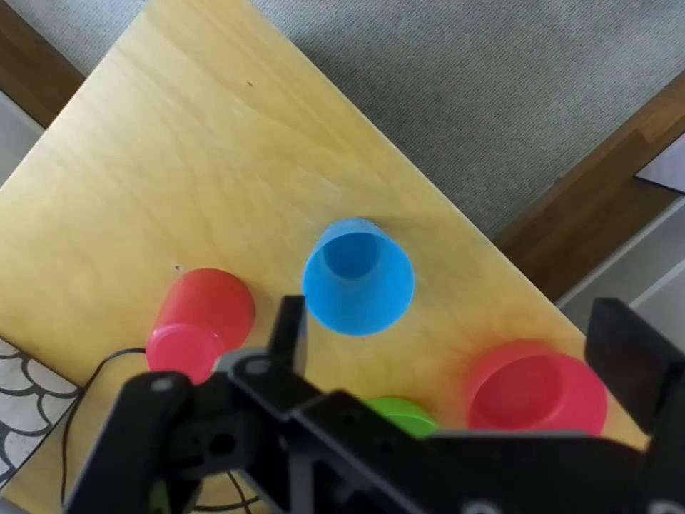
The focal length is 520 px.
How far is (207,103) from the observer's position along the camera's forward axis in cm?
39.6

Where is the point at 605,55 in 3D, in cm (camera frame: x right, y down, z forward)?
(57.1, -43.8, 113.6)

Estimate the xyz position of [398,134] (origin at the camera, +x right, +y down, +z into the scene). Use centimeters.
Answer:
(12.5, -27.3, 116.7)

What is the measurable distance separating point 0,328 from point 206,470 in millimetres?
420

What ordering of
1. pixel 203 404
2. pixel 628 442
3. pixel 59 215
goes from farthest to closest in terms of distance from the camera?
pixel 628 442, pixel 59 215, pixel 203 404

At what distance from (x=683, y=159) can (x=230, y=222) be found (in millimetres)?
1104

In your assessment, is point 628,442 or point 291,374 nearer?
point 291,374

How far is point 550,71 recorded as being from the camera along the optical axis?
114.1 cm

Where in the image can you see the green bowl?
(402,415)

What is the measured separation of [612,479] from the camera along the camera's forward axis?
0.085 m

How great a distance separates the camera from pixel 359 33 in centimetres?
110.4

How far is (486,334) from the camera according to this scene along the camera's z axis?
460mm

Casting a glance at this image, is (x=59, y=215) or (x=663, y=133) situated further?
(x=663, y=133)

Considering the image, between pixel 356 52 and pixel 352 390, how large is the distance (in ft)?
2.790

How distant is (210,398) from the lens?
11.1 centimetres

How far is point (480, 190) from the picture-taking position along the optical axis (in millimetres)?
1213

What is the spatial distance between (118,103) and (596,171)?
1115 millimetres

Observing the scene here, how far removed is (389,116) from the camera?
115.5 cm
